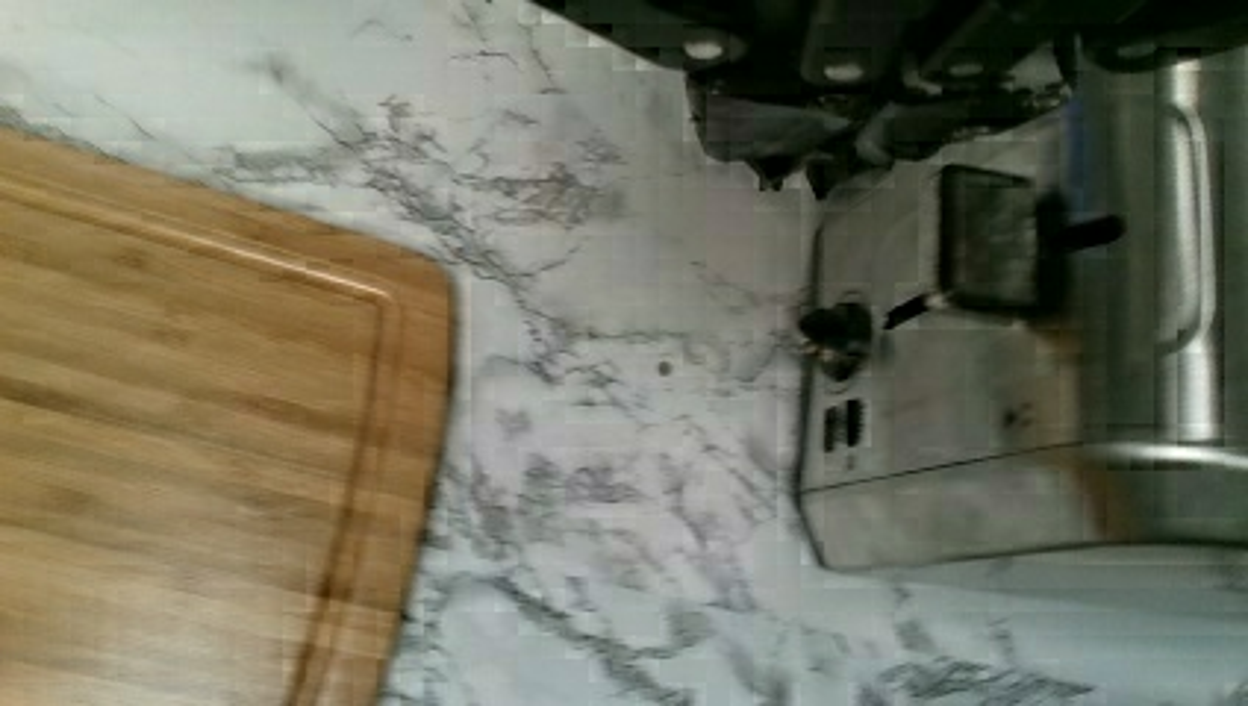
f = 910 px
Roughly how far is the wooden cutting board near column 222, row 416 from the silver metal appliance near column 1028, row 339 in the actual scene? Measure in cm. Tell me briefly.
Straight line: 24.8cm.
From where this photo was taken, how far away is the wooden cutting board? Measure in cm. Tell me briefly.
Close to 30.0cm.
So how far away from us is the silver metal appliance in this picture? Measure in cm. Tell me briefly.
23.7cm or so.
